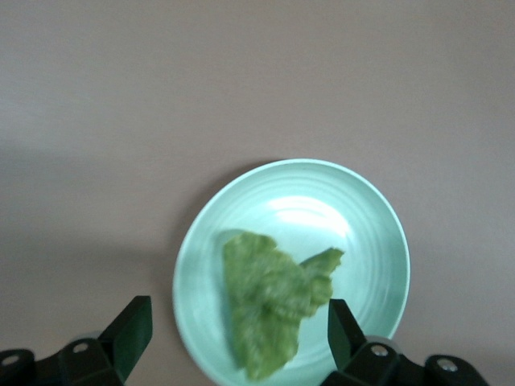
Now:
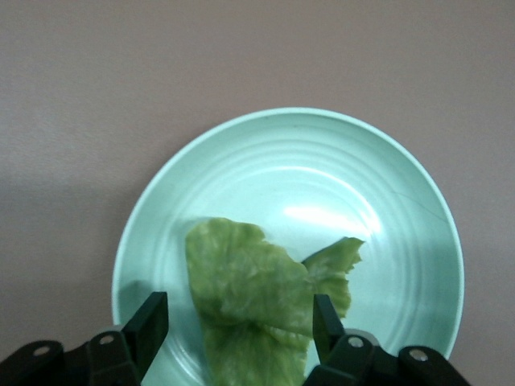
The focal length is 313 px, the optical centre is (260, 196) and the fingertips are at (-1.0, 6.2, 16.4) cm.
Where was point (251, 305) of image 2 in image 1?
[265, 292]
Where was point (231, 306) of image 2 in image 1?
[251, 292]
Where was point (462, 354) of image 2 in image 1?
[409, 315]
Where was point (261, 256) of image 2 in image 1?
[274, 260]
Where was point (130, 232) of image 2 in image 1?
[189, 238]
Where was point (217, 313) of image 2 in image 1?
[242, 296]
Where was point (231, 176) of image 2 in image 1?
[255, 201]
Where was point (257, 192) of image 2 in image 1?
[272, 213]
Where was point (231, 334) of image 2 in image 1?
[250, 311]
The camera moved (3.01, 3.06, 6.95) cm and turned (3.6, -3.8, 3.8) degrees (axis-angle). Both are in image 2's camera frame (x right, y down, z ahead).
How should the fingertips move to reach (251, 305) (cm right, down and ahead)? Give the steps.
Match in image 1: (265, 292)
Lens distortion: small
Corrected for the turn = (265, 292) rotated by (-3.6, 3.8, -3.8) degrees = (293, 313)
Shift in x = 293 - 251 = 42 px
Pixels from centre = 293 - 260 = 33 px
Depth = (focal length · move right - pixels from centre · move ahead) / shift = (313 · 3.01 - 33 · 6.95) / 42 = (942.13 - 229.35) / 42 = 712.78 / 42 = 17.0 cm
Right of the camera = (x - centre x) · depth / focal length = (251 - 260) · 17.0 / 313 = -0.5 cm
Down from the camera = (y - centre y) · depth / focal length = (305 - 196) · 17.0 / 313 = 5.9 cm
From the fingertips = (right, down, depth) - fingertips = (-0.5, 5.9, 17.0) - (-1.0, 6.2, 16.4) = (0.5, -0.3, 0.6) cm
Is that point where the fingertips would close? maybe
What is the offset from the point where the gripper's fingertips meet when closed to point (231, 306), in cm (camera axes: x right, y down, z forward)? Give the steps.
Match in image 1: (251, 292)
Lens distortion: small
Corrected for the turn = (251, 292) rotated by (-3.6, 3.8, -3.8) degrees = (279, 314)
Shift in x = 279 - 231 = 48 px
Pixels from centre = 279 - 260 = 19 px
Depth = (focal length · move right - pixels from centre · move ahead) / shift = (313 · 3.01 - 19 · 6.95) / 48 = (942.13 - 132.05) / 48 = 810.08 / 48 = 16.9 cm
Right of the camera = (x - centre x) · depth / focal length = (231 - 260) · 16.9 / 313 = -1.6 cm
Down from the camera = (y - centre y) · depth / focal length = (306 - 196) · 16.9 / 313 = 5.9 cm
From the fingertips = (right, down, depth) - fingertips = (-1.6, 5.9, 16.9) - (-1.0, 6.2, 16.4) = (-0.6, -0.3, 0.5) cm
Is that point where the fingertips would close? yes
